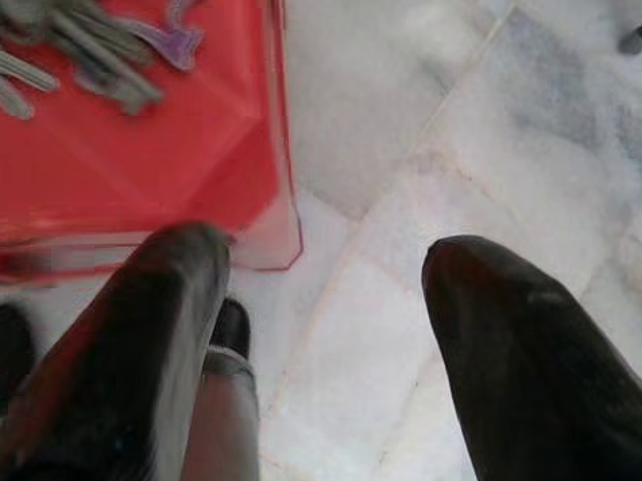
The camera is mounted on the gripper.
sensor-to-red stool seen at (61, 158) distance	184 mm.
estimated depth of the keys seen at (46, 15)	170 mm.
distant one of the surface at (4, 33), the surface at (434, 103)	The surface at (434, 103).
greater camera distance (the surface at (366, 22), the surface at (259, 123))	The surface at (366, 22).
